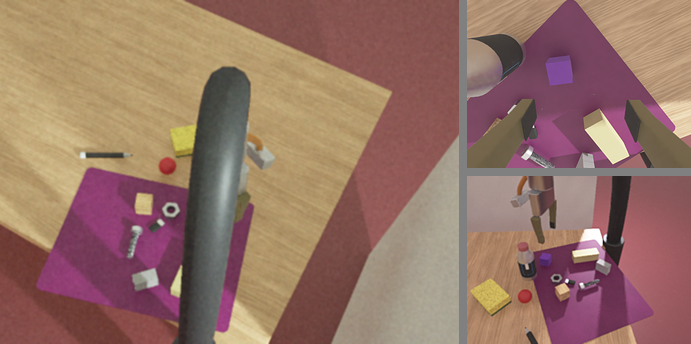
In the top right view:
**Which way should I jog the tool to line it up with the bolt near (x=536, y=158), left or right?**
left

**What planar nudge makes the fingers point straight at the plug near (x=533, y=133)? Give it in centimeters. Leave out the unit. Count left and down as positive.**
(8.0, 11.4)

**Is it the cube near (x=559, y=70) or the block near (x=605, y=136) that's closer to the gripper fingers?**
cube

